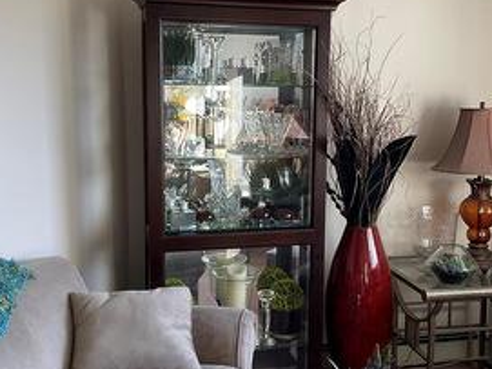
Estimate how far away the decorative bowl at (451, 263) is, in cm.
299.0
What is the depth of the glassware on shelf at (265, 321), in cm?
315.1
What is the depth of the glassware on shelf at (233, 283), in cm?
302.0
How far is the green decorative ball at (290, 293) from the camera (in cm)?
308.4
